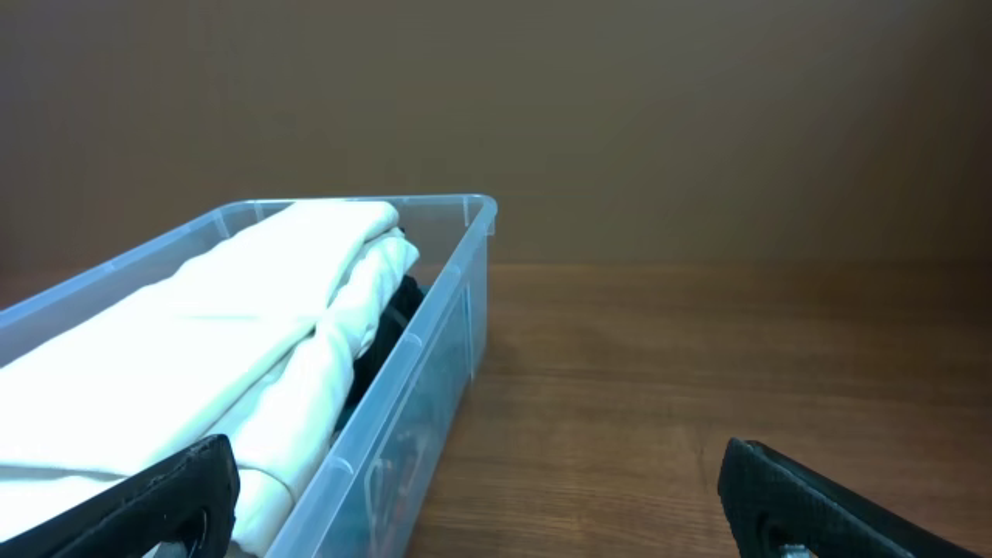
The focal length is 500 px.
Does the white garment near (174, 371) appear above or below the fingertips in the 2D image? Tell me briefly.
The white garment near (174, 371) appears above the fingertips in the 2D image.

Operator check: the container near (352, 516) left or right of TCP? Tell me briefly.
Left, I think.

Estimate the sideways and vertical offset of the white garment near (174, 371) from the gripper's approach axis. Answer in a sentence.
It's 14.8 centimeters left and 6.5 centimeters down in the gripper's frame.

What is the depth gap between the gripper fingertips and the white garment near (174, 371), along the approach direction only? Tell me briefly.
12.0 centimeters along the approach axis.

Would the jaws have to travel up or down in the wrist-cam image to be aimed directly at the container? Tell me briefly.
Down, as the camera sees it.

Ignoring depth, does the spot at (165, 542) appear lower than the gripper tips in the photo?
Yes.

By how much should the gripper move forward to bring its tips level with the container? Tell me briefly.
Still 5.4 centimeters.

